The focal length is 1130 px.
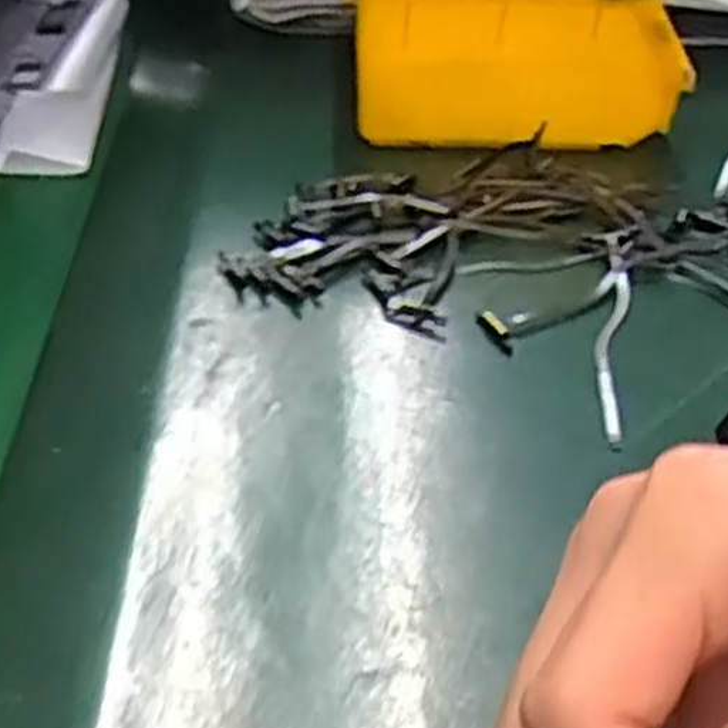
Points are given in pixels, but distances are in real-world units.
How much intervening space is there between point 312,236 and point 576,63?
13.1cm

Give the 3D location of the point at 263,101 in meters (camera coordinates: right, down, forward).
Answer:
(-0.045, -0.117, 0.512)

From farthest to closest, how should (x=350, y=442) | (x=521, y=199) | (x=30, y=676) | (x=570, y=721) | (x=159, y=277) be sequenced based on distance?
(x=521, y=199), (x=159, y=277), (x=350, y=442), (x=30, y=676), (x=570, y=721)

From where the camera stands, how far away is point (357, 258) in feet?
1.338

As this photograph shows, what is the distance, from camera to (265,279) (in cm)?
39.4

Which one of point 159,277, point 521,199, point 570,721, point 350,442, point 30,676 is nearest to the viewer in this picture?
point 570,721

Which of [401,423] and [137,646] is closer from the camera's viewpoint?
[137,646]

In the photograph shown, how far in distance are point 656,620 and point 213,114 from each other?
355 mm

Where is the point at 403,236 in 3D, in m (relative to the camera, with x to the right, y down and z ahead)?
(0.014, -0.046, 0.416)

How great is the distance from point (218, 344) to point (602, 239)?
0.493 feet

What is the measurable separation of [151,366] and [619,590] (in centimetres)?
20.5

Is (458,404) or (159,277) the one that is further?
(159,277)

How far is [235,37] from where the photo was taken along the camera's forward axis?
1.741ft

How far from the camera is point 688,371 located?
362 millimetres

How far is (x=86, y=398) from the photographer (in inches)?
13.72

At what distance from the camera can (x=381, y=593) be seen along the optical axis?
294 millimetres

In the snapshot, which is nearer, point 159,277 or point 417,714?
point 417,714

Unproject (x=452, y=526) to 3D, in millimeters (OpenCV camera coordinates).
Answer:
(24, 45, 309)

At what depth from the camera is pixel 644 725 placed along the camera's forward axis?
0.597 ft

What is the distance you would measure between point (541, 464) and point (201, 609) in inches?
4.23

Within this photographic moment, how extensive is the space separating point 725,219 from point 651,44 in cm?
7.4

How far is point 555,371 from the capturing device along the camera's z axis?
0.363m

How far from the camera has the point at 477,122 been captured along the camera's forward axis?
47.2 centimetres
